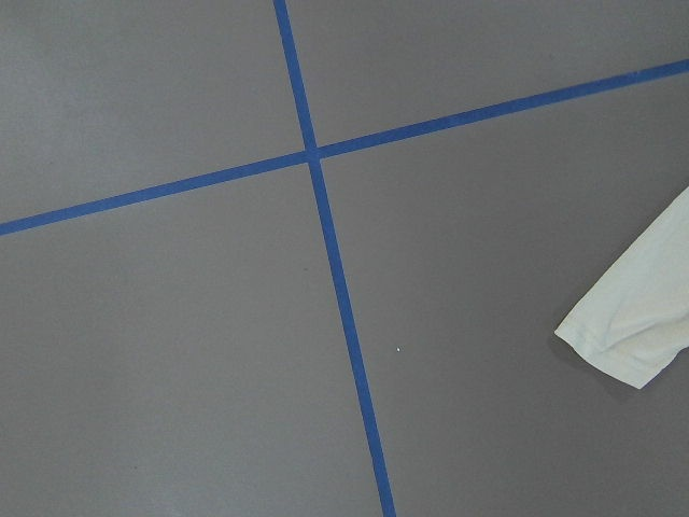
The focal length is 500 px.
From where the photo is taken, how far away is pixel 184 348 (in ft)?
1.389

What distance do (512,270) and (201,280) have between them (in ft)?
0.841

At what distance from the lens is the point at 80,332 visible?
432 mm

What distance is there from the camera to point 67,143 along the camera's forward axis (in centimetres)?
43.7

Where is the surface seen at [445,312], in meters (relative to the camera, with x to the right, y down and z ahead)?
(0.081, 0.041, 0.405)

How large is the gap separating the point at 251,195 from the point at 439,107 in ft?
0.563

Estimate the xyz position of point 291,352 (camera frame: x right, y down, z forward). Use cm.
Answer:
(-4.5, 7.6, 41.5)

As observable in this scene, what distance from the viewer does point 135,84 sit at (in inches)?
17.03

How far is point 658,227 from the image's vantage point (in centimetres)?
38.6

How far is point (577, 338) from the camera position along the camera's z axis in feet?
1.267

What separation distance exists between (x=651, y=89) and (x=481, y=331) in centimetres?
23.3

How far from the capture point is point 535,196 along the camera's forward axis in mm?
400

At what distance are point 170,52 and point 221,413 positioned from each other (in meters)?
0.311

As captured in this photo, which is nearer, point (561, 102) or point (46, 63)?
point (561, 102)

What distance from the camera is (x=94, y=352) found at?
431 millimetres

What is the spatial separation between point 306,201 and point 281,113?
78 millimetres

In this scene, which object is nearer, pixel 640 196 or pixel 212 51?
pixel 640 196

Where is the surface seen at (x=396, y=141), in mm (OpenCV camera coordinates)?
(42, -98, 411)

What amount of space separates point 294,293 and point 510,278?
0.576 feet

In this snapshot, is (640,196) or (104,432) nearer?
(640,196)

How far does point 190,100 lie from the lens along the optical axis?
0.428 meters
